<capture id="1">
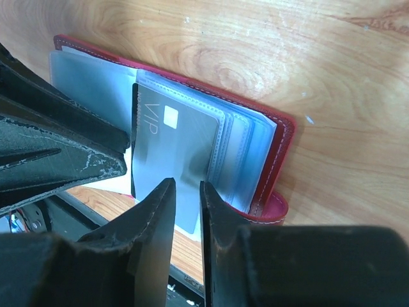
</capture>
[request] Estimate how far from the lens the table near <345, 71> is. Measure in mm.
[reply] 101
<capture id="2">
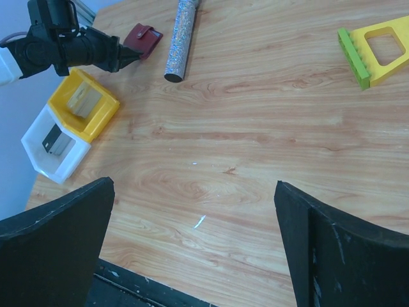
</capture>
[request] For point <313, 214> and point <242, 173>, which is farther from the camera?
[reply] point <242, 173>
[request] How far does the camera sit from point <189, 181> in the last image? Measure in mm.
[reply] 494
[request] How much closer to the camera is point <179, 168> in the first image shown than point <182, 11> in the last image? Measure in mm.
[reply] 438
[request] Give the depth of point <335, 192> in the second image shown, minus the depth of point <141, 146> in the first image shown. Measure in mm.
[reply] 202
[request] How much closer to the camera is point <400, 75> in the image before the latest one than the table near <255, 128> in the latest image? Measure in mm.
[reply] 368
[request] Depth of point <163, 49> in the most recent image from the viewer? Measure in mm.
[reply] 653
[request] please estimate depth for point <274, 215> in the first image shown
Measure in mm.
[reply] 138
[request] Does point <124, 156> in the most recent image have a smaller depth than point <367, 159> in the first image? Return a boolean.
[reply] false
